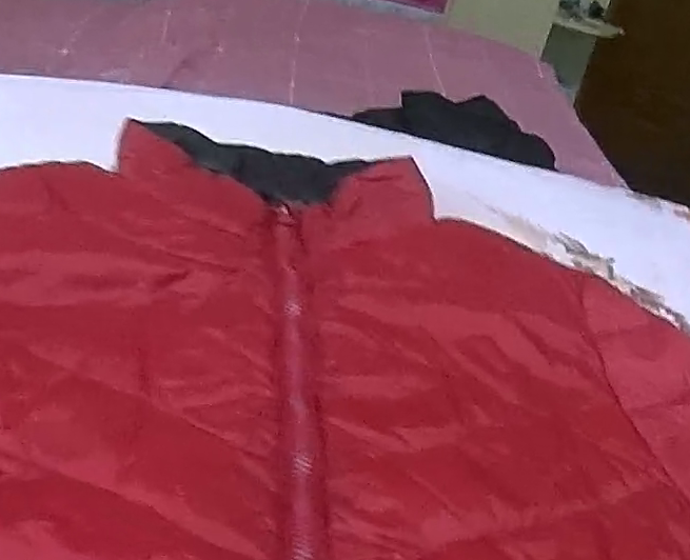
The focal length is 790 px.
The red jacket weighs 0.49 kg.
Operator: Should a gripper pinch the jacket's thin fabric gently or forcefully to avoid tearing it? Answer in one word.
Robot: Gently
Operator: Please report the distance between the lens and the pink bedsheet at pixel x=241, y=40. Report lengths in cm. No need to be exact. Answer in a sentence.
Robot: The depth at the pink bedsheet at pixel x=241, y=40 is 154 cm.
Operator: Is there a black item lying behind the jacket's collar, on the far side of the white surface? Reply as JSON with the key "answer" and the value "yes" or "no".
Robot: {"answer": "yes"}
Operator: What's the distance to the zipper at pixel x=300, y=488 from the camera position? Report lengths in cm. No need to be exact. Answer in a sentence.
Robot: The camera is separated from the zipper at pixel x=300, y=488 by 27 cm.
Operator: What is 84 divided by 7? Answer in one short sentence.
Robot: 84 divided by 7 is 12.
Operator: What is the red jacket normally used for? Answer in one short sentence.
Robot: It is worn over other clothes to keep a person warm.
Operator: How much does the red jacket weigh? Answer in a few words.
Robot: It weighs 0.49 kg.
